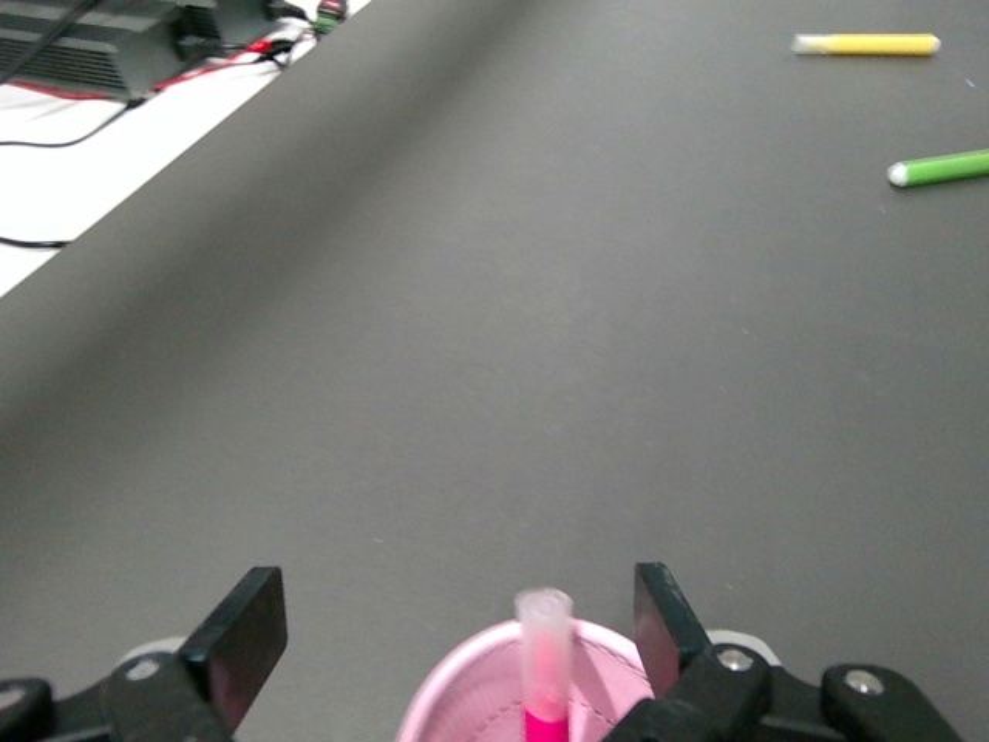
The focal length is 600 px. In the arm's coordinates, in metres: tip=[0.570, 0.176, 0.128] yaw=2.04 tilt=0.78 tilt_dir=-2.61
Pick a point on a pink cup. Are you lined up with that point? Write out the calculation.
Pink cup: at (469, 702)
Spot straight below the gripper: (473, 634)
Offset right in the picture ≈ -0.003 m
Offset up in the picture ≈ -0.017 m
Picture right, in the arm's axes = (cos(yaw), sin(yaw)) = (cos(2.04), sin(2.04)) = (-0.452, 0.892)
Picture up, in the arm's axes = (-sin(yaw), cos(yaw)) = (-0.892, -0.452)
Move = offset right · picture right + offset up · picture up = -0.003 · (-0.452, 0.892) + (-0.017) · (-0.892, -0.452) = (0.017, 0.005) m
Goal = tip + move = (0.570, 0.176) + (0.017, 0.005) = (0.587, 0.181) m
Length of the move = √(0.017² + 0.005²) = 0.018 m
Lined up (within 0.02 m)? 0.018 < 0.02, so yes
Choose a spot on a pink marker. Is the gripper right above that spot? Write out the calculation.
Pink marker: at (544, 609)
Spot straight below the gripper: (473, 634)
Offset right in the picture ≈ 0.022 m
Offset up in the picture ≈ 0.007 m
Picture right, in the arm's axes = (cos(yaw), sin(yaw)) = (cos(2.04), sin(2.04)) = (-0.452, 0.892)
Picture up, in the arm's axes = (-sin(yaw), cos(yaw)) = (-0.892, -0.452)
Move = offset right · picture right + offset up · picture up = 0.022 · (-0.452, 0.892) + 0.007 · (-0.892, -0.452) = (-0.016, 0.016) m
Goal = tip + move = (0.570, 0.176) + (-0.016, 0.016) = (0.554, 0.192) m
Length of the move = √((-0.016)² + 0.016²) = 0.023 m
Lined up (within 0.02 m)? 0.023 ≥ 0.02, so no
